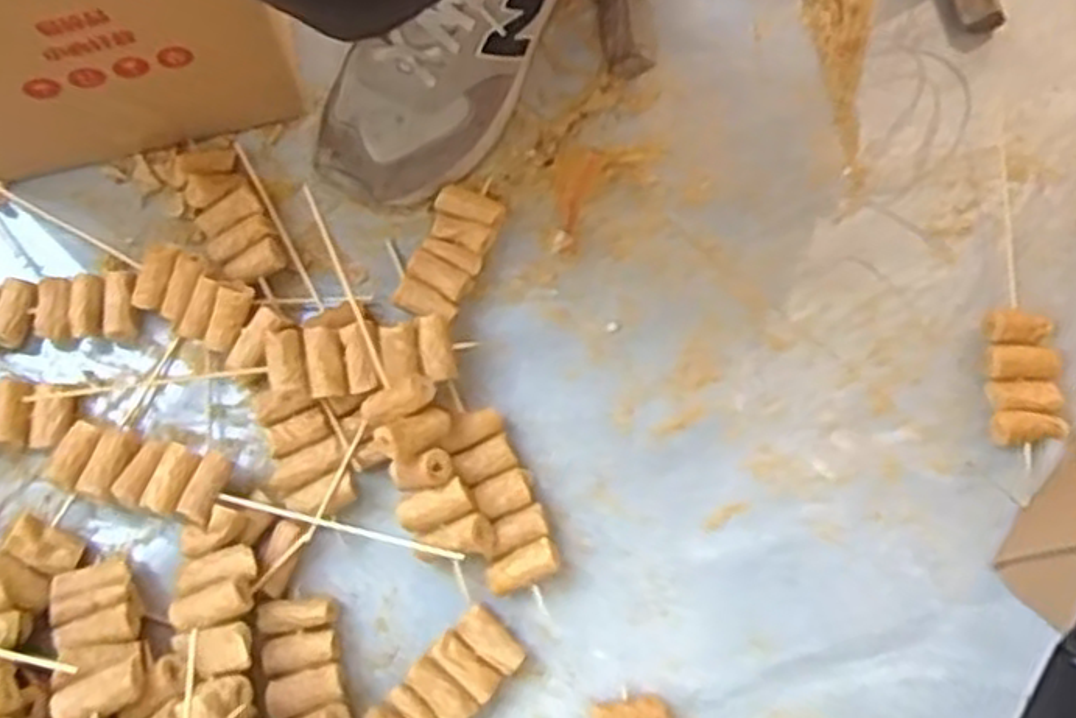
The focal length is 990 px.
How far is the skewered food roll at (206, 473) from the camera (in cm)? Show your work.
Opposite edges: (47, 460), (457, 555)
Physical size ≈ 22.2 cm
Apparent size = √((457 - 47)² + (555 - 460)²) = 421 px
Distance = focal length · physical size / apparent size = 990 · 22.2 / 421 = 52.2 cm
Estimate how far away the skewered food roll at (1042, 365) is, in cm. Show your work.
Opposite edges: (1003, 140), (1028, 469)
Physical size ≈ 19.7 cm
Apparent size = √((1028 - 1003)² + (469 - 140)²) = 330 px
Distance = focal length · physical size / apparent size = 990 · 19.7 / 330 = 59.1 cm
